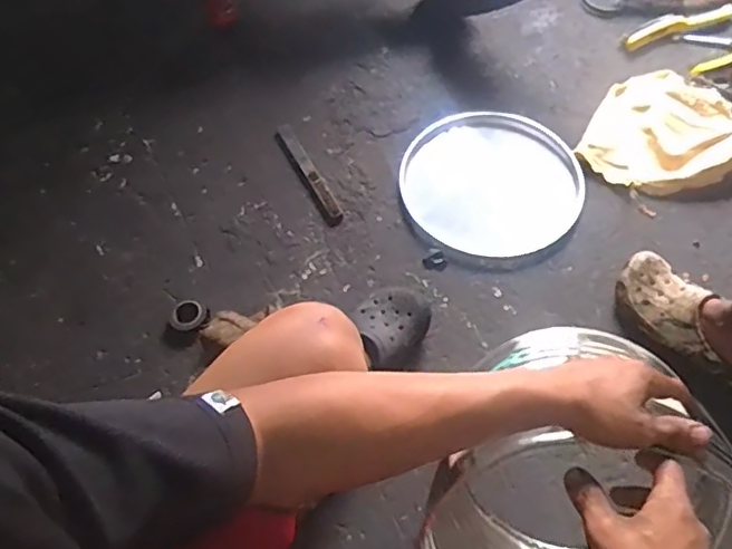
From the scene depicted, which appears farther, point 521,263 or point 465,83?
point 465,83

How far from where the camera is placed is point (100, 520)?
26.3cm

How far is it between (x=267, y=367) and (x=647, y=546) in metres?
0.272

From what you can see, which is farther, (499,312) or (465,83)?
(465,83)

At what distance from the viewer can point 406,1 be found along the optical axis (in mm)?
1312

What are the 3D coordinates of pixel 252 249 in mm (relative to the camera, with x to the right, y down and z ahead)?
(-189, -42, 1036)

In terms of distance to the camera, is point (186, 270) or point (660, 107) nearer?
point (186, 270)

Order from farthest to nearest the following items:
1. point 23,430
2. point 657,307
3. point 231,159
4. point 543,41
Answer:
point 543,41 > point 231,159 > point 657,307 > point 23,430

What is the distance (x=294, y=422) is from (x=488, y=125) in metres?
0.878

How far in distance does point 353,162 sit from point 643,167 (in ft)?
1.655

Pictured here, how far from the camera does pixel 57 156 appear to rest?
1106 mm

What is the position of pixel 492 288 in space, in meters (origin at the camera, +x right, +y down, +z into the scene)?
(0.201, 0.022, 0.988)

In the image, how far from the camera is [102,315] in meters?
0.972

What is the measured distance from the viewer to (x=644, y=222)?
1.037 metres

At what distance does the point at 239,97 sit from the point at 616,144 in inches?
27.64

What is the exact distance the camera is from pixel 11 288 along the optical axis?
1.001 m

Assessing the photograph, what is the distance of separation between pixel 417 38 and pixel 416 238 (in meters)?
0.435

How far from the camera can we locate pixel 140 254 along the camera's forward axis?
3.362ft

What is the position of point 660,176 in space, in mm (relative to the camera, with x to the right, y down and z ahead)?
(504, -167, 1066)

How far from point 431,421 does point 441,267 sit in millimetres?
609

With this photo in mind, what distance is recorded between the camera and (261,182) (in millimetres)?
1096

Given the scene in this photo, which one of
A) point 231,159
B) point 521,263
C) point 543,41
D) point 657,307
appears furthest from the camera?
point 543,41

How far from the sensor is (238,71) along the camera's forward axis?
1232 mm
